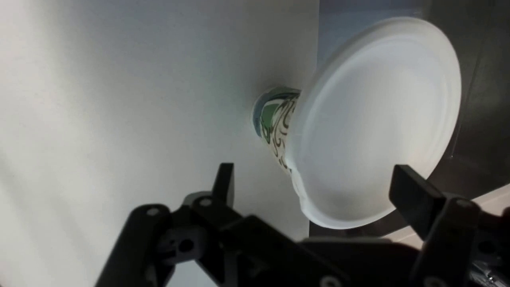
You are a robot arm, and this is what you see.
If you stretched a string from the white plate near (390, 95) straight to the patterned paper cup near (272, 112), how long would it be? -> Best guess: 92 millimetres.
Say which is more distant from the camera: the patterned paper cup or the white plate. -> The patterned paper cup is the more distant one.
